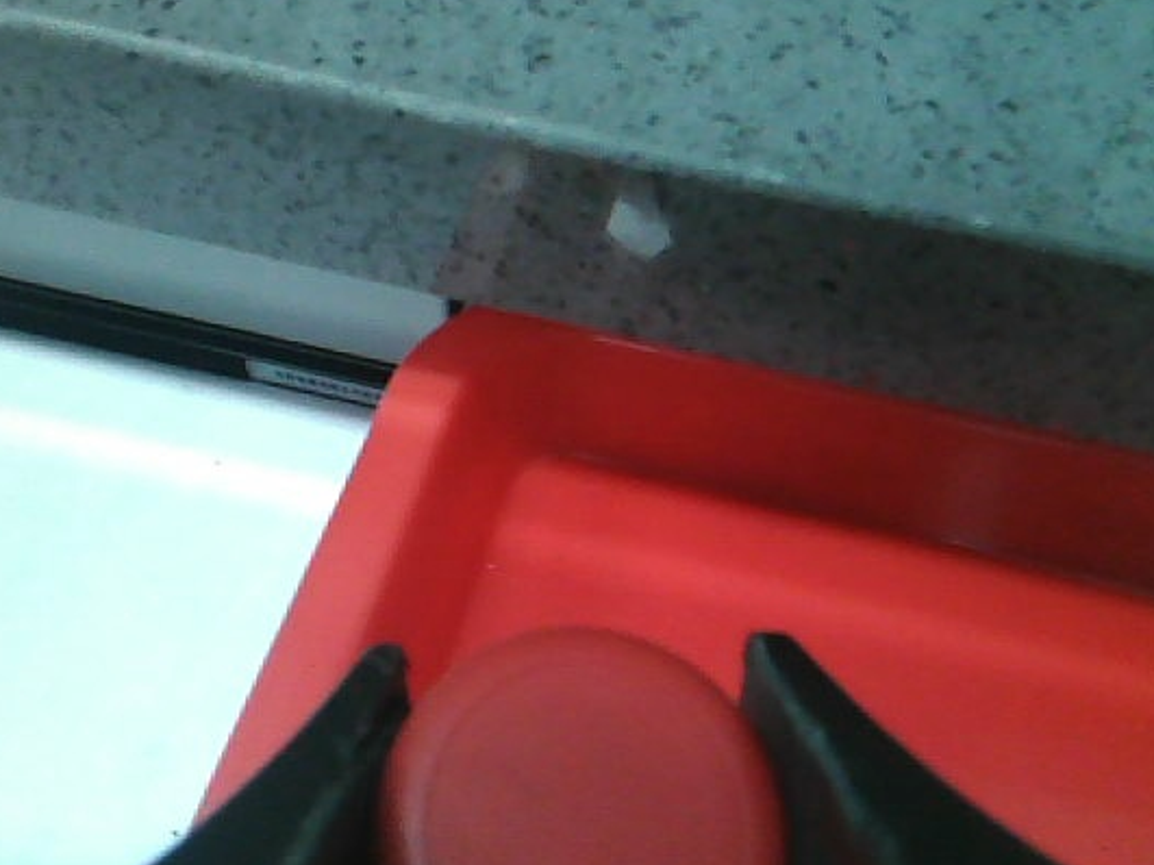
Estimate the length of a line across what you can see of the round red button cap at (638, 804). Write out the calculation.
Physical size ≈ 3.2 cm
Edges: (383, 804), (779, 804)
Size in pixels = 779 - 383 = 396 px
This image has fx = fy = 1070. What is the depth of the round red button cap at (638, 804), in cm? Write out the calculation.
Distance from the camera = focal length × physical size / size in pixels = 1070 × 3.2 / 396 = 8.6 cm
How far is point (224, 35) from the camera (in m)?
0.15
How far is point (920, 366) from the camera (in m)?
0.17
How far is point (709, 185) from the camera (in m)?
0.15
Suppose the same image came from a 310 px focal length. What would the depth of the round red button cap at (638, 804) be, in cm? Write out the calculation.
Distance from the camera = focal length × physical size / size in pixels = 310 × 3.2 / 396 = 2.5 cm
